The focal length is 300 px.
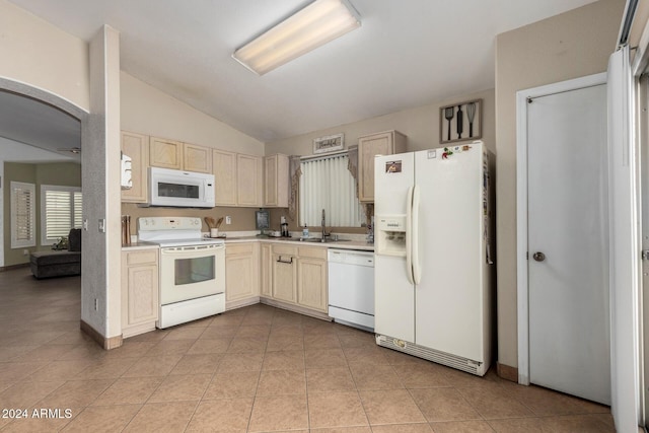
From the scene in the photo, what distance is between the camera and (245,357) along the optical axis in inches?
102

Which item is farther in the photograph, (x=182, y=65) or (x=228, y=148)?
(x=228, y=148)

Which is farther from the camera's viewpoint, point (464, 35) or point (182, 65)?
point (182, 65)

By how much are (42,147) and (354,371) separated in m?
8.50

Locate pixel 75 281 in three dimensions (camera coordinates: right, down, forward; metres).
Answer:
(-4.80, 1.25, 5.76)

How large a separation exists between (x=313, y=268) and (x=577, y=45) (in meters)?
2.98

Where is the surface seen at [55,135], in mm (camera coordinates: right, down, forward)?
(-5075, -1529, 5629)

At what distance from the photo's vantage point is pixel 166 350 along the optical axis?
2.74m

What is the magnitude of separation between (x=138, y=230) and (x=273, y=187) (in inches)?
72.6

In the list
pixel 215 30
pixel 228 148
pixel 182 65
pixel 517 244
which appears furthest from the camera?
pixel 228 148

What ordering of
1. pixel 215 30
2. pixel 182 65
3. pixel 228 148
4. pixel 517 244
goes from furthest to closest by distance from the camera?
pixel 228 148 → pixel 182 65 → pixel 215 30 → pixel 517 244

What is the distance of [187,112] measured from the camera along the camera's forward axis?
4164 mm

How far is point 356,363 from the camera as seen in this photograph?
248 centimetres

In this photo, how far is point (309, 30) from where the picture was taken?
2.40 metres

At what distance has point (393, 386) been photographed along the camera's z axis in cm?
213

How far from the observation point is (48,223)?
7.50 m

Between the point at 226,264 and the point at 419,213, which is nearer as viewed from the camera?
the point at 419,213

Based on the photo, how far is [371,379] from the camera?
7.31ft

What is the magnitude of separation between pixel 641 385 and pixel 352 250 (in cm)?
221

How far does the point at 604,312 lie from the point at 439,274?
1.01m

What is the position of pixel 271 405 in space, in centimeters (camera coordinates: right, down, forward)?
(-34, 122, 193)

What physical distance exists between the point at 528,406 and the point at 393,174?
1885 mm

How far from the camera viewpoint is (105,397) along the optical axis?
201 centimetres
